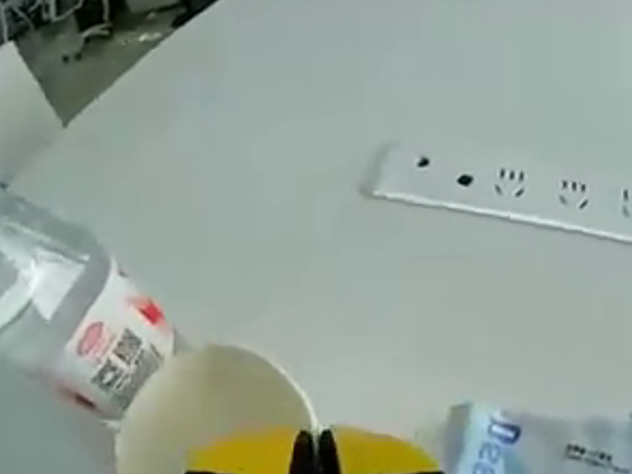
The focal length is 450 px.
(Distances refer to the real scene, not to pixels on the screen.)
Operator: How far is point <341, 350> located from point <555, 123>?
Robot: ~24.0 cm
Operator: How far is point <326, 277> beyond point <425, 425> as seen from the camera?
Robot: ~7.5 cm
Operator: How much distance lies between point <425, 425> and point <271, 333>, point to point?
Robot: ~10.3 cm
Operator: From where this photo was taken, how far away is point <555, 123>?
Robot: ~31.2 cm
